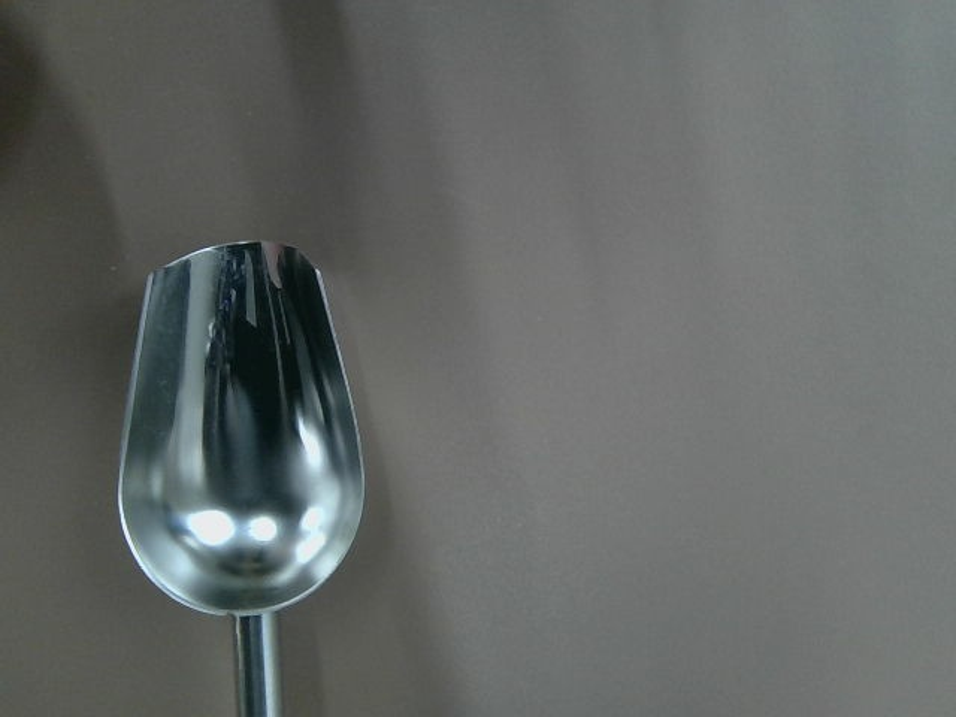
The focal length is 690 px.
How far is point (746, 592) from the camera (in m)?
0.32
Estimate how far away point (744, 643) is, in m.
0.32
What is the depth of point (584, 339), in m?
0.30
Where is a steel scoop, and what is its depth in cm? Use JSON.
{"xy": [244, 486], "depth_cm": 28.2}
